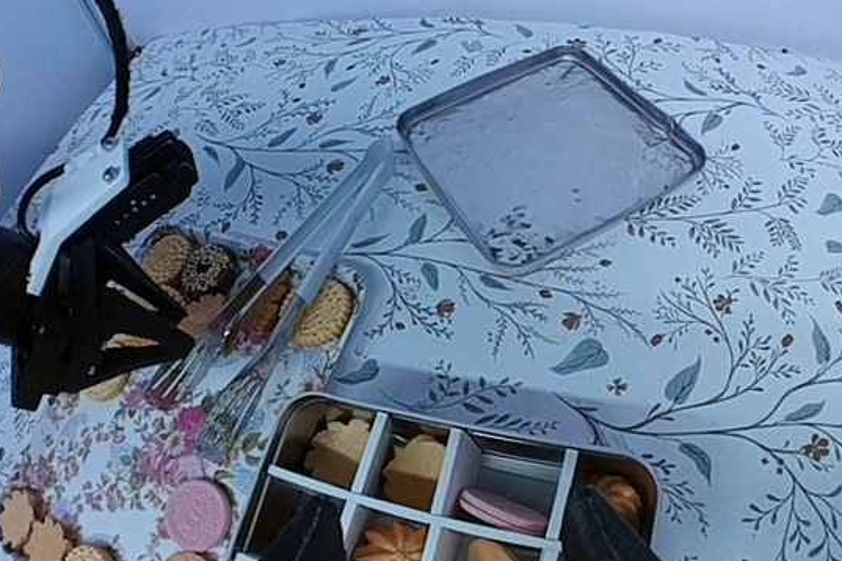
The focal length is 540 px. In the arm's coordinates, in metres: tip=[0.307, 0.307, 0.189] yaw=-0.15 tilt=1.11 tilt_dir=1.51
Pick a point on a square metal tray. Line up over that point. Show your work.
Square metal tray: pixel (546, 152)
Where the gripper would land: (507, 559)
Gap right in the image ≈ 0.046 m
Gap up in the image ≈ 0.275 m
Image right, in the arm's axes = (cos(yaw), sin(yaw)) = (cos(-0.15), sin(-0.15)) = (0.989, -0.149)
Image up, in the arm's axes = (-sin(yaw), cos(yaw)) = (0.149, 0.989)
Move = gap right × image right + gap up × image up = 0.046 × (0.989, -0.149) + 0.275 × (0.149, 0.989) = (0.086, 0.265) m
New position = tip + move = (0.307, 0.307) + (0.086, 0.265) = (0.393, 0.572) m
Distance to move = √(0.086² + 0.265²) = 0.279 m
Already lined up (within 0.02 m)? 0.279 ≥ 0.02, so no
